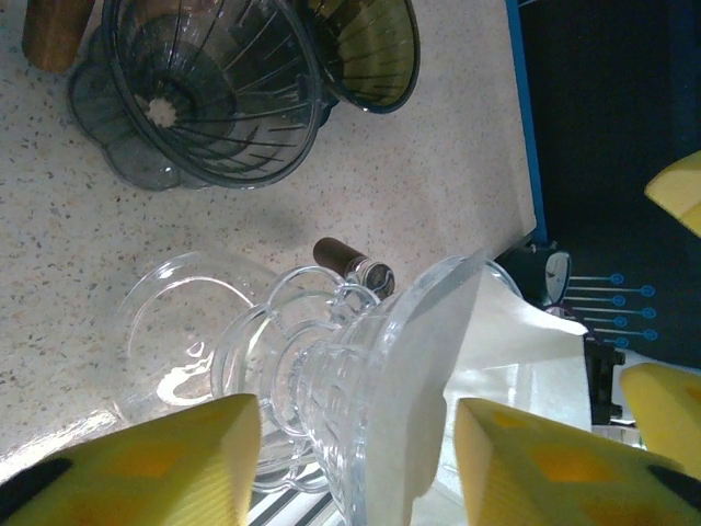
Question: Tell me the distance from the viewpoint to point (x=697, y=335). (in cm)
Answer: 60.8 cm

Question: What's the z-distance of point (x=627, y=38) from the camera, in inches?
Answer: 21.9 in

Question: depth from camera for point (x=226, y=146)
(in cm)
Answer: 23.0 cm

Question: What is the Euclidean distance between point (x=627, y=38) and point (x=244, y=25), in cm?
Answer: 56.5 cm

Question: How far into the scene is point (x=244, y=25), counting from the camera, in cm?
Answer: 21.7 cm

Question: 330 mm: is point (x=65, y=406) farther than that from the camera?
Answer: nope

